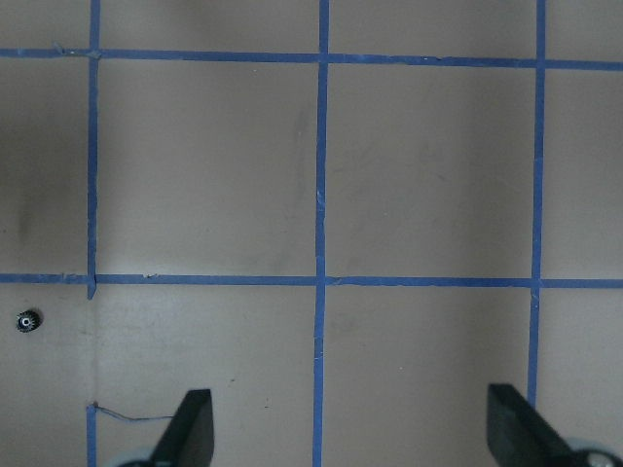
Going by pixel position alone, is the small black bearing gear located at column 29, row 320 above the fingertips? yes
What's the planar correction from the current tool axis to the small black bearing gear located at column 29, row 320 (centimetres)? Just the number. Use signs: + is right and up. [-31.5, -7.0]
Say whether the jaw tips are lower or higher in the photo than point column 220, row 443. higher
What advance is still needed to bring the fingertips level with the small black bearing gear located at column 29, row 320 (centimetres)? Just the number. 31.3
